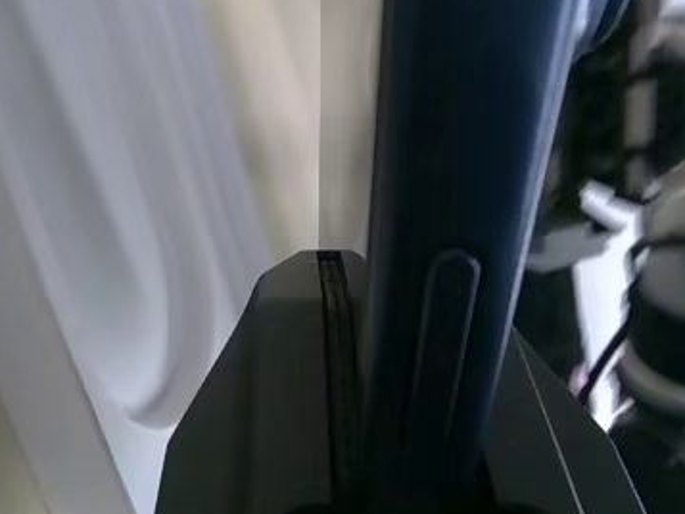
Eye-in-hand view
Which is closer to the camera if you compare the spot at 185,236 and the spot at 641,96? The spot at 185,236.
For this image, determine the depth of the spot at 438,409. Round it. Approximately 6 cm.
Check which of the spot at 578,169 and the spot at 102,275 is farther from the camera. The spot at 578,169.
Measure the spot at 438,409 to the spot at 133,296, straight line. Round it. Approximately 14 cm.
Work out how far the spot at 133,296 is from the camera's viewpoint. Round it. Approximately 18 cm.
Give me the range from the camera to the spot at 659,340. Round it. Approximately 38 cm.
